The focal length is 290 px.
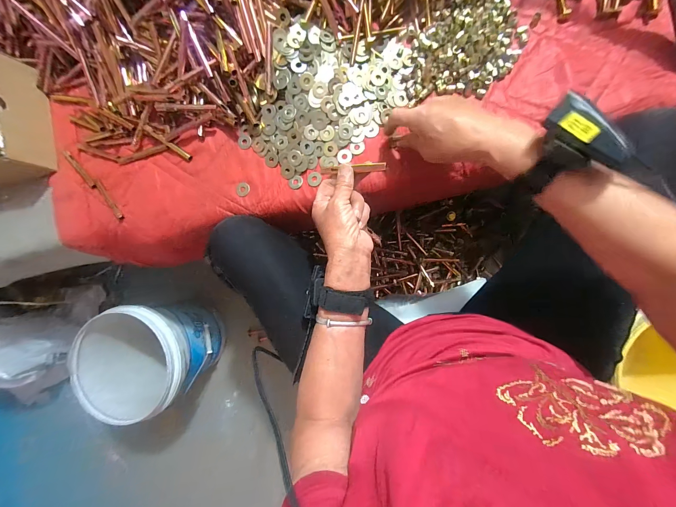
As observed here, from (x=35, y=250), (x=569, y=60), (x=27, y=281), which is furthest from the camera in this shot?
(x=27, y=281)

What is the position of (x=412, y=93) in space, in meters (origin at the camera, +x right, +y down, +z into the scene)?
(0.105, -0.226, 0.405)

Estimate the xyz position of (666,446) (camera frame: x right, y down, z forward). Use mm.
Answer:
(211, 124, 184)

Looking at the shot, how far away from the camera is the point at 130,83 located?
1.495 feet

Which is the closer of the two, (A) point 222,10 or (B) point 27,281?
(A) point 222,10

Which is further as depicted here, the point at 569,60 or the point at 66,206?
the point at 66,206

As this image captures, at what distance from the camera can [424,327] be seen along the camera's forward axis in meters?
0.395

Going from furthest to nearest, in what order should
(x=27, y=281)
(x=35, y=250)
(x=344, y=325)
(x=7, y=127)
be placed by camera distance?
1. (x=27, y=281)
2. (x=35, y=250)
3. (x=7, y=127)
4. (x=344, y=325)

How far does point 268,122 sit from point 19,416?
1.288 m

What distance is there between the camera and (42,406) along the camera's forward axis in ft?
3.187

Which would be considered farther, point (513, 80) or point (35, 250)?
point (35, 250)

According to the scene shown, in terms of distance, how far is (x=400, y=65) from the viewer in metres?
0.413

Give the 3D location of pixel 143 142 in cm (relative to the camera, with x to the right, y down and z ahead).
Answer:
(-31.7, -17.9, 46.6)

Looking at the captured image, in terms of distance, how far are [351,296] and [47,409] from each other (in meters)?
1.305

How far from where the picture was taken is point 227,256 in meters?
0.413

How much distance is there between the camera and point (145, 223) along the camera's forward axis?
47.0cm

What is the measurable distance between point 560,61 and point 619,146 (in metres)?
0.235

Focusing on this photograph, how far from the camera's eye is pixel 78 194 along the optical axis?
1.603 feet

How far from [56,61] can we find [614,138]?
77.7 centimetres

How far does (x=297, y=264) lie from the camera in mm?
445

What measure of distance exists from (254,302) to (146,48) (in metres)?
0.413

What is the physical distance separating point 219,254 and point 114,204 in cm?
22.5

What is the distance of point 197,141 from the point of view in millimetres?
453
